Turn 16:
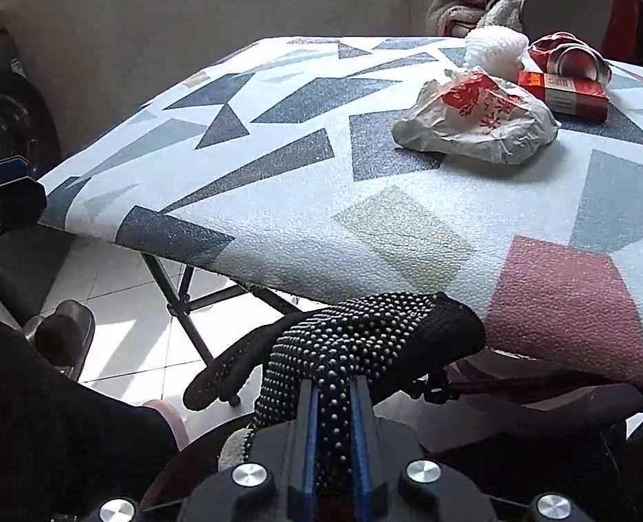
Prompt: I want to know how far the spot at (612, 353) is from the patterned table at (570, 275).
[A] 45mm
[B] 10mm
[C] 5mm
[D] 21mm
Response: [A]

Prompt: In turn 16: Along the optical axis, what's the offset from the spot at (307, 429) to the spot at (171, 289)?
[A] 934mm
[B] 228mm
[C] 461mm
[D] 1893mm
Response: [C]

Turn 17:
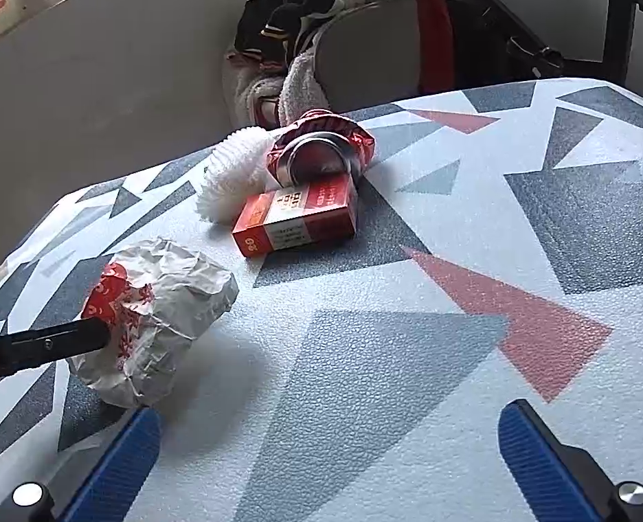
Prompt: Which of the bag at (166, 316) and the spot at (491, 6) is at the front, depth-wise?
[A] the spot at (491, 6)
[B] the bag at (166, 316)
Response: [B]

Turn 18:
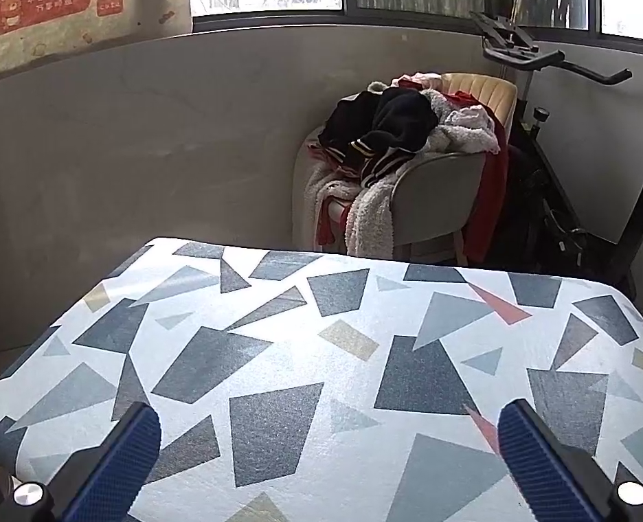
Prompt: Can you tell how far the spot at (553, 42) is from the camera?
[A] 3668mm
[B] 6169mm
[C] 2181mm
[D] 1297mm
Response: [D]

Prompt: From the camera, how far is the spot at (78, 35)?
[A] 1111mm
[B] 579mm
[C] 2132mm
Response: [A]

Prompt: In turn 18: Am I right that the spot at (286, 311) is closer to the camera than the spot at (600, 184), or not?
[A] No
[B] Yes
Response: [B]

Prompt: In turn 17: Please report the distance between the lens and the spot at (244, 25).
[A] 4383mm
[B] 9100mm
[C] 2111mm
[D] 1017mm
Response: [D]

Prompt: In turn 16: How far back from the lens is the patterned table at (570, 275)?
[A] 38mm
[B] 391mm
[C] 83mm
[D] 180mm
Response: [D]

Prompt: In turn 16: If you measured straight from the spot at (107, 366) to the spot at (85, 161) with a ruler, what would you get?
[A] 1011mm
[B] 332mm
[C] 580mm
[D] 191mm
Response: [C]

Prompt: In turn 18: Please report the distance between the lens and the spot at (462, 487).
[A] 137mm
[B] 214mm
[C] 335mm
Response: [C]

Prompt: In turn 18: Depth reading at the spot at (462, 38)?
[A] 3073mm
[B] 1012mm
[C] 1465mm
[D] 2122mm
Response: [C]

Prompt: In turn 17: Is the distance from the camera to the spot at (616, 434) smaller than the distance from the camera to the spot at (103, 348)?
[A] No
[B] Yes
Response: [B]

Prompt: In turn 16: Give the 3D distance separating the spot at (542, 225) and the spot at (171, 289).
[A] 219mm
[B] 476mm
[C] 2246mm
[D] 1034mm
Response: [B]

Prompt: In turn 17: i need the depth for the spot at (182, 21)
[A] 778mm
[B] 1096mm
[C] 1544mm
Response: [B]

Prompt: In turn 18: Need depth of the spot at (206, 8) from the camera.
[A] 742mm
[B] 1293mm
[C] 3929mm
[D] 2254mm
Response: [B]

